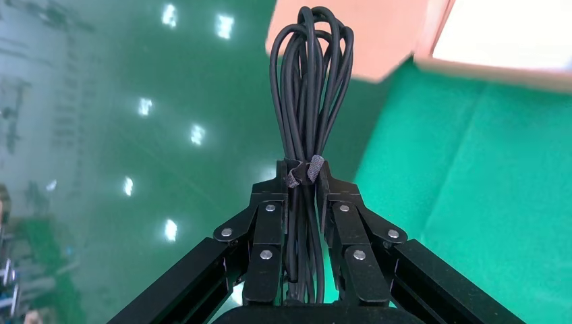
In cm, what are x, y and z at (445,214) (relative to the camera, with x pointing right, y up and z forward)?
(21.1, -6.5, 38.8)

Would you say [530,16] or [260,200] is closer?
[260,200]

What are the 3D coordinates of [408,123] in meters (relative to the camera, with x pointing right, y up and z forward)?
(0.170, 0.059, 0.408)

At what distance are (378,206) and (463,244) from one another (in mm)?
117

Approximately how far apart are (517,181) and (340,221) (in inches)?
13.39

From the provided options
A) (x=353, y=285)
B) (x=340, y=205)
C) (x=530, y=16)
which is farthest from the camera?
(x=530, y=16)

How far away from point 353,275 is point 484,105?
368 millimetres

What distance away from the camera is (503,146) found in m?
0.35

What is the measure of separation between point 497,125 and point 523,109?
29 millimetres

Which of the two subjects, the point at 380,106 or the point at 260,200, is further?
the point at 380,106

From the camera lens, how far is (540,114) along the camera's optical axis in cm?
32.8

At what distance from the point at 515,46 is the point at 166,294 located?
42.5 centimetres

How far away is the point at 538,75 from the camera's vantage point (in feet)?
1.06

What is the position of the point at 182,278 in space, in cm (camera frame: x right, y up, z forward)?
(-3.1, -3.3, 8.6)

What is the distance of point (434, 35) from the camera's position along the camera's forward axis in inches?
14.87

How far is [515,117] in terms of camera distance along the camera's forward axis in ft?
1.12

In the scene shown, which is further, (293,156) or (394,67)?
(394,67)

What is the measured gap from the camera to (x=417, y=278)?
0.09 metres

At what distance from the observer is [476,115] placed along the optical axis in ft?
1.19

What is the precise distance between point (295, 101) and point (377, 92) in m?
0.31

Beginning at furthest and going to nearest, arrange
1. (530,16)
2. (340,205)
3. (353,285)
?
1. (530,16)
2. (340,205)
3. (353,285)

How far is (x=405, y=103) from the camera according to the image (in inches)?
16.12

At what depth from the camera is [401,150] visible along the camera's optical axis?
416 mm
